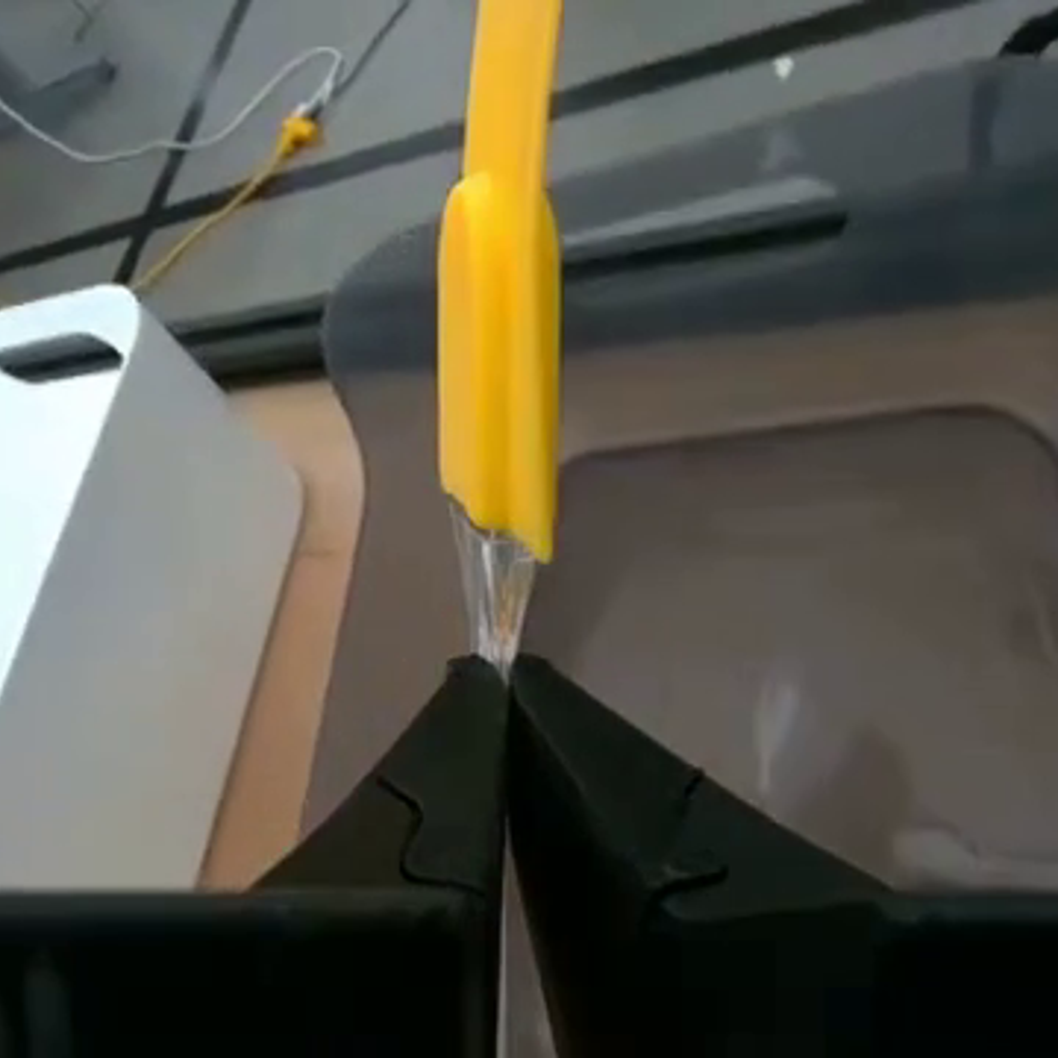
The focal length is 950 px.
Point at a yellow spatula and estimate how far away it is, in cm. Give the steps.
Position in the image: (501, 310)
Opposite edges: (438, 340), (559, 341)
Apparent span = sqrt((559 - 438)^2 + (341 - 340)^2) = 121 px
Physical span ≈ 1.4 cm
Depth = focal length * physical span / apparent span = 950 * 1.4 / 121 = 11.0 cm
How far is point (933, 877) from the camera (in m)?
0.17
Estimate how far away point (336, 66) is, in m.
2.15
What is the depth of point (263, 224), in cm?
204.0
